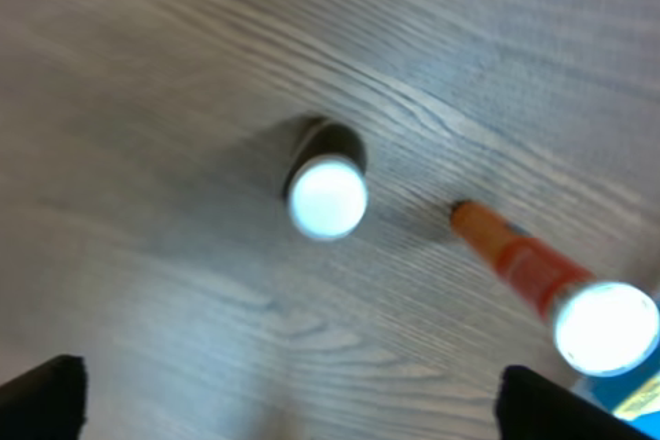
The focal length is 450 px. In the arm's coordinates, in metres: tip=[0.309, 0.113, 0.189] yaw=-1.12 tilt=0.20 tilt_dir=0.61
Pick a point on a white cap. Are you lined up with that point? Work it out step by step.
White cap: pixel (326, 200)
Where the gripper would land: (299, 196)
Offset right in the picture ~ 0.012 m
Offset up in the picture ~ 0.022 m
Picture right, in the arm's axes = (cos(yaw), sin(yaw)) = (cos(-1.12), sin(-1.12)) = (0.436, -0.900)
Picture up, in the arm's axes = (-sin(yaw), cos(yaw)) = (0.900, 0.436)
Move = offset right * picture right + offset up * picture up = 0.012 * (0.436, -0.900) + 0.022 * (0.900, 0.436) = (0.025, -0.001) m
Goal = tip + move = (0.309, 0.113) + (0.025, -0.001) = (0.334, 0.112) m
Distance to move = sqrt(0.025**2 + (-0.001)**2) = 0.025 m
Lined up (within 0.02 m)? 0.025 >= 0.02, so no
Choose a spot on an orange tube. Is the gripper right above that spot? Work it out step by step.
Orange tube: pixel (531, 267)
Where the gripper would land: (299, 196)
Offset right in the picture ~ 0.102 m
Offset up in the picture ~ -0.009 m
Picture right, in the arm's axes = (cos(yaw), sin(yaw)) = (cos(-1.12), sin(-1.12)) = (0.436, -0.900)
Picture up, in the arm's axes = (-sin(yaw), cos(yaw)) = (0.900, 0.436)
Move = offset right * picture right + offset up * picture up = 0.102 * (0.436, -0.900) + (-0.009) * (0.900, 0.436) = (0.036, -0.096) m
Goal = tip + move = (0.309, 0.113) + (0.036, -0.096) = (0.345, 0.017) m
Distance to move = sqrt(0.036**2 + (-0.096)**2) = 0.103 m
Lined up (within 0.02 m)? 0.103 >= 0.02, so no
